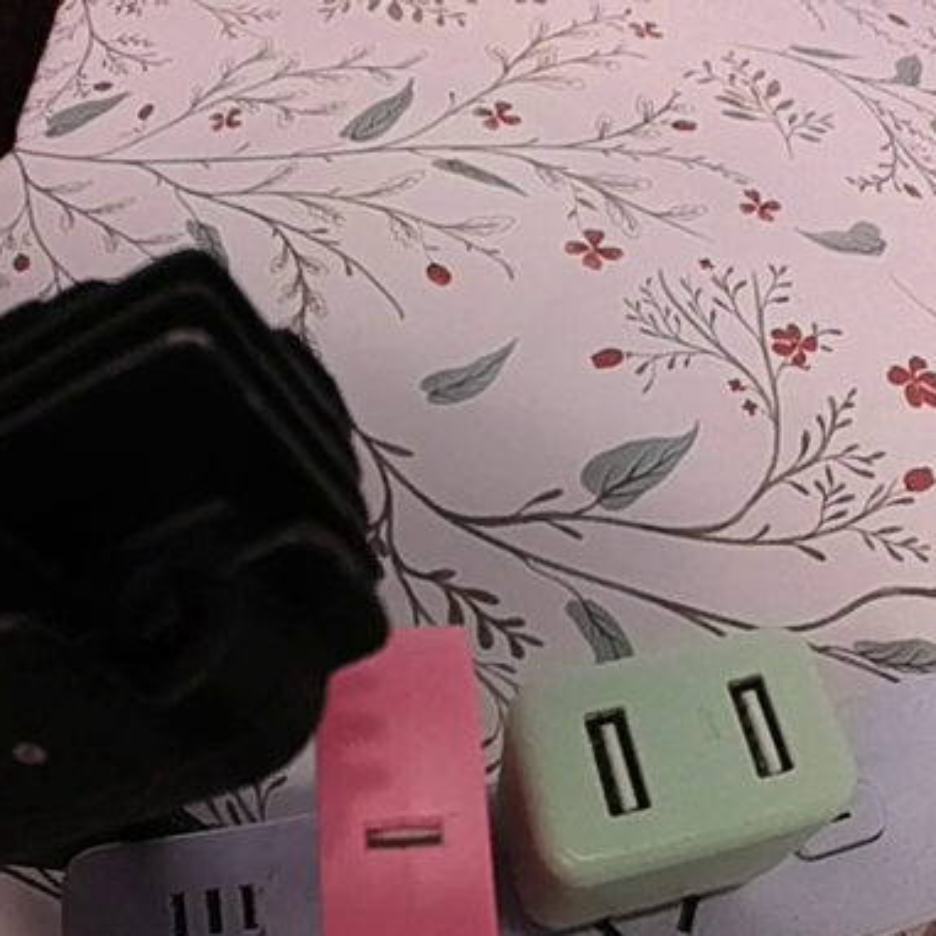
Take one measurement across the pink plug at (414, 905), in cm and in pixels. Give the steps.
Real size: about 1.6 cm
Edges: (323, 912), (495, 900)
Size in pixels = sqrt((495 - 323)^2 + (912 - 900)^2) = 172 px
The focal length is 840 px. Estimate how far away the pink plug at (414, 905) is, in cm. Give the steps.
Depth = focal length * real size / size in pixels = 840 * 1.6 / 172 = 7.8 cm
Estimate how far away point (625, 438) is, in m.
0.19
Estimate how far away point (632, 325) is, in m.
0.20
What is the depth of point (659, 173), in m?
0.22
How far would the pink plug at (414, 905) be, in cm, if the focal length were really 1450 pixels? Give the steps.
Depth = focal length * real size / size in pixels = 1450 * 1.6 / 172 = 13.5 cm
